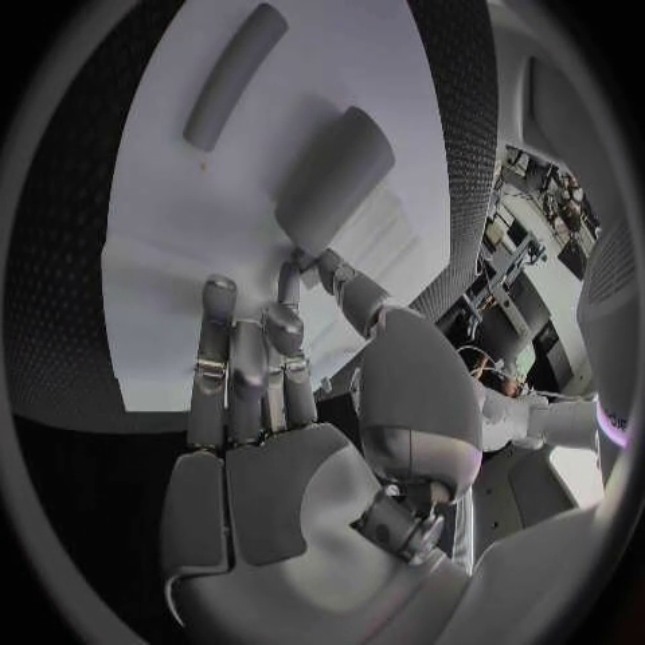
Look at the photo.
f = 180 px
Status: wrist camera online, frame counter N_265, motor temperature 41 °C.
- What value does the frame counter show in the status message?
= N_265
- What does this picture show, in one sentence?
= A grey robotic hand reaches over a pale surface toward two grey, rounded objects, seen through a fisheye camera.
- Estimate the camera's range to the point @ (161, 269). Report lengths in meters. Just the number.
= 0.084
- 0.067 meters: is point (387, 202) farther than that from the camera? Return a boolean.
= true
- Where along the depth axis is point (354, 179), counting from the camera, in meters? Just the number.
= 0.068
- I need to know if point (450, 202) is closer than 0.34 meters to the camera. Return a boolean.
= true
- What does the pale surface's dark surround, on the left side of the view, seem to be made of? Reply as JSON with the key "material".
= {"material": "dark perforated or mesh-like material"}
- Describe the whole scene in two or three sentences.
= A jointed robotic hand extends from the bottom of a round fisheye view over a pale work surface, where a slim curved grey object and a thicker cylinder-like grey object lie. Dark, dotted material flanks the surface. On the right, a cluttered workspace with cables and assorted equipment is visible in the background.
